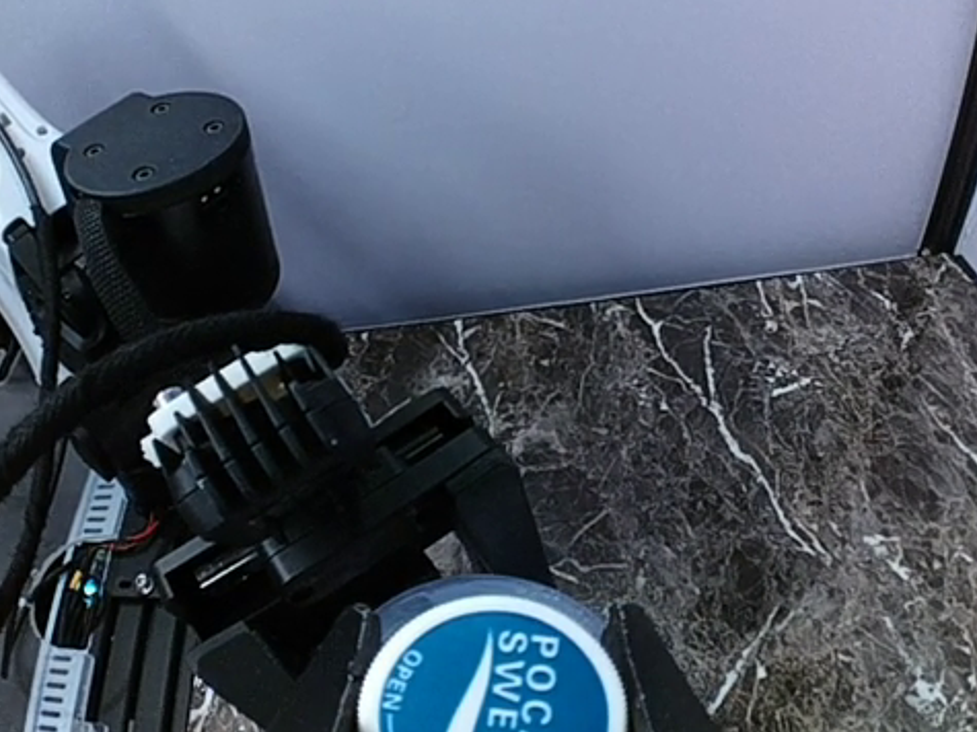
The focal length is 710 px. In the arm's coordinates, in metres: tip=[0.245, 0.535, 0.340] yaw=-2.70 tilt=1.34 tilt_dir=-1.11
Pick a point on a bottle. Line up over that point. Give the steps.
Bottle: at (494, 679)
Spot straight below the gripper: (493, 639)
Error right in the image: about 0.002 m
Error up in the image: about -0.014 m
Image right, in the arm's axes = (cos(yaw), sin(yaw)) = (cos(-2.70), sin(-2.70)) = (-0.904, -0.427)
Image up, in the arm's axes = (-sin(yaw), cos(yaw)) = (0.427, -0.904)
Move = error right * image right + error up * image up = 0.002 * (-0.904, -0.427) + (-0.014) * (0.427, -0.904) = (-0.008, 0.012) m
New position = tip + move = (0.245, 0.535) + (-0.008, 0.012) = (0.237, 0.547) m
Distance to move = sqrt((-0.008)^2 + 0.012^2) = 0.014 m
Lined up before the move (within 0.02 m)? 0.014 < 0.02, so yes
